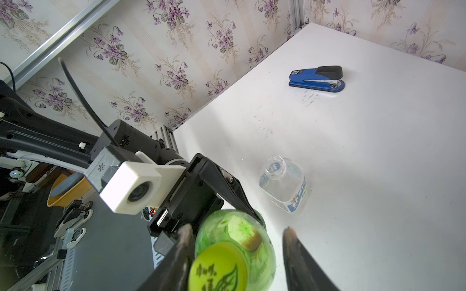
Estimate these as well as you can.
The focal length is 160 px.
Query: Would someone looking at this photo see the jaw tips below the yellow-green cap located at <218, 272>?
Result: No.
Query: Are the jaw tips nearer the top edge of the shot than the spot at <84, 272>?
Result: Yes.
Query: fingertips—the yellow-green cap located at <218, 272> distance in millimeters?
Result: ~21 millimetres.
